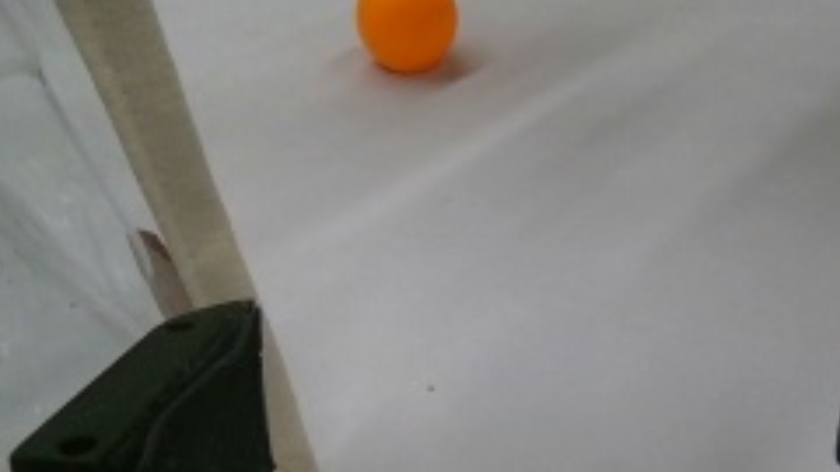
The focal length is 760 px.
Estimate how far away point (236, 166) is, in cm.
25.8
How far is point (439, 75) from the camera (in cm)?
30.5
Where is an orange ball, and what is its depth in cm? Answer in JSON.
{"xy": [407, 15], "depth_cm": 28.5}
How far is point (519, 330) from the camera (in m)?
0.199
